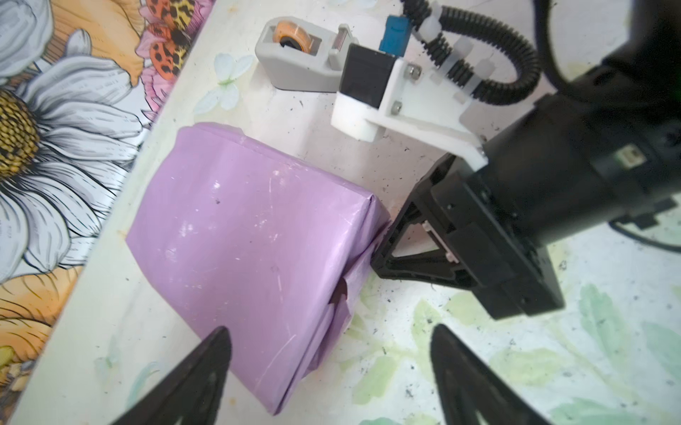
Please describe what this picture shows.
A black robotic gripper is positioned beside a flat, light purple wrapped object on a pale surface with a leaf pattern, with a small grey and orange device nearby and a colourful floral print at the left.
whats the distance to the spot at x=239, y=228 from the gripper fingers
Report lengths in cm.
About 11 cm
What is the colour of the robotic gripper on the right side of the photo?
Mostly black
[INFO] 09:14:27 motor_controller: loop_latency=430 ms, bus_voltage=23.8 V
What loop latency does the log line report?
The log line reports a loop latency of 430 ms.
